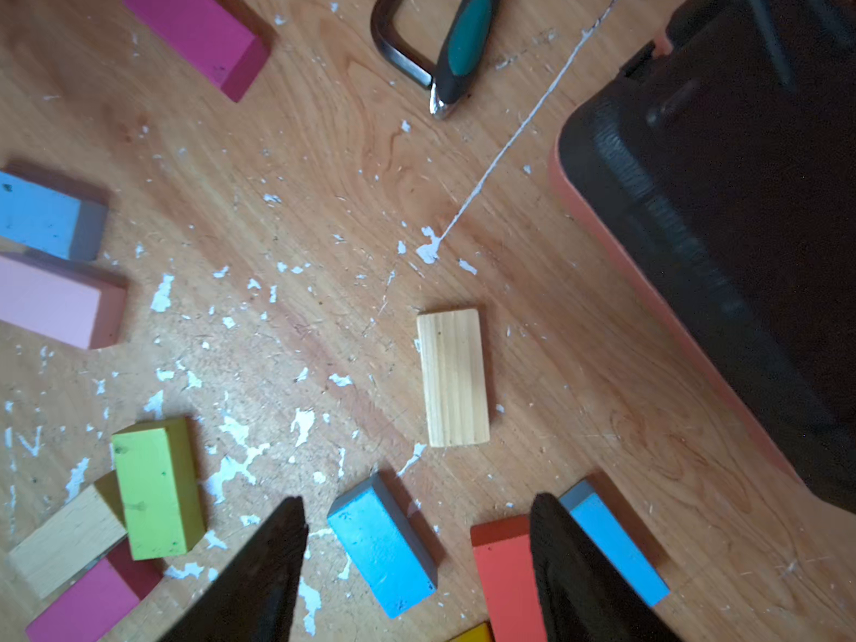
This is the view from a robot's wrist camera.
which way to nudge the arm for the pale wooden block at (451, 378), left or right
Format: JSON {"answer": "right"}
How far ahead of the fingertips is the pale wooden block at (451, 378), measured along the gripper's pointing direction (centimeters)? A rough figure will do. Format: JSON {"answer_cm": 8}
